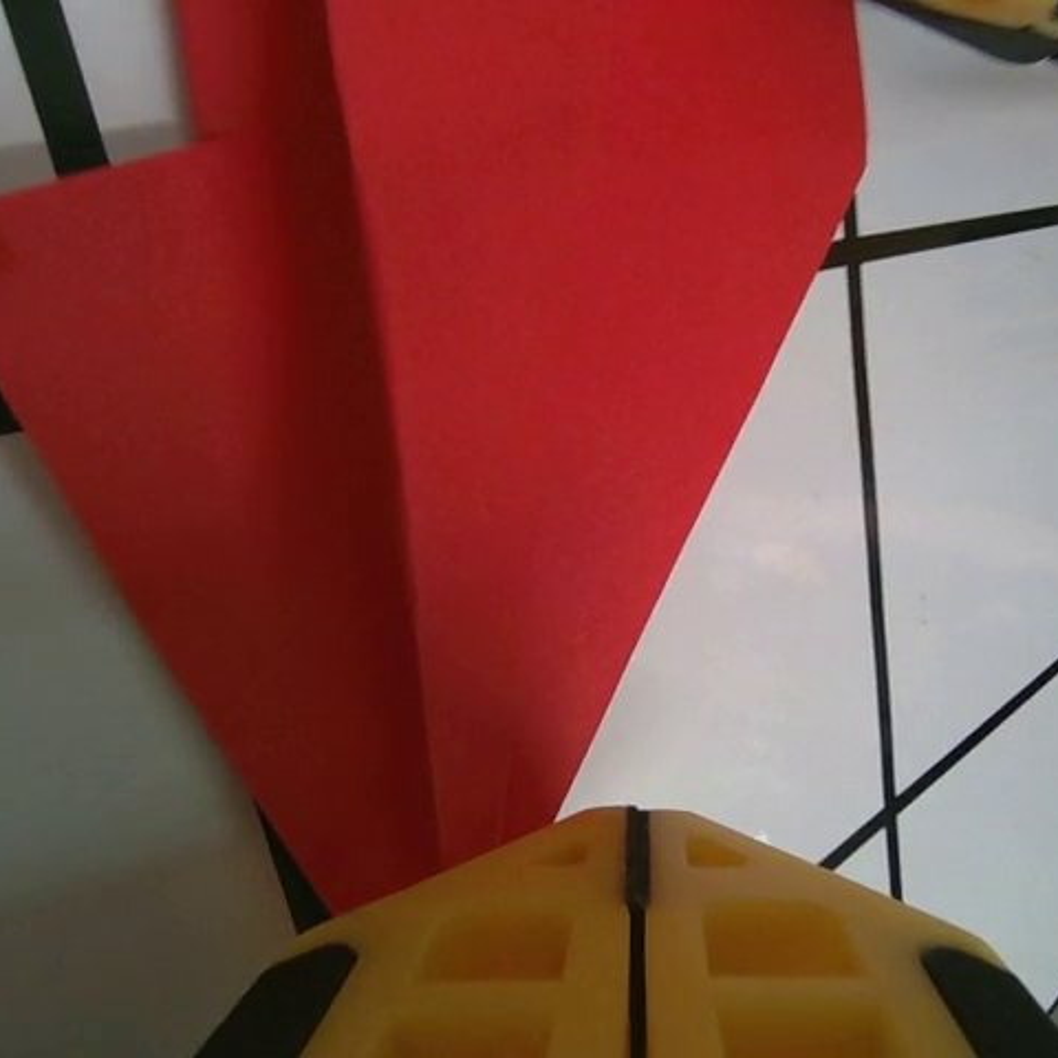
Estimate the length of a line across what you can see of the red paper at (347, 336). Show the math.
True size ≈ 7.7 cm
Endpoints: (39, 189), (699, 505)
Size in pixels = √((699 − 39)² + (505 − 189)²) = 732 px
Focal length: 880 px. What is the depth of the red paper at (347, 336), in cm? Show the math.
Depth = focal length × true size ÷ size in pixels = 880 × 7.7 ÷ 732 = 9.3 cm
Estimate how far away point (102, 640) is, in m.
0.074
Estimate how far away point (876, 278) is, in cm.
13.7
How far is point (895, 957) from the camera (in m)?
0.063
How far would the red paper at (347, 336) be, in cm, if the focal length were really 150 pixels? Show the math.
Depth = focal length × true size ÷ size in pixels = 150 × 7.7 ÷ 732 = 1.6 cm
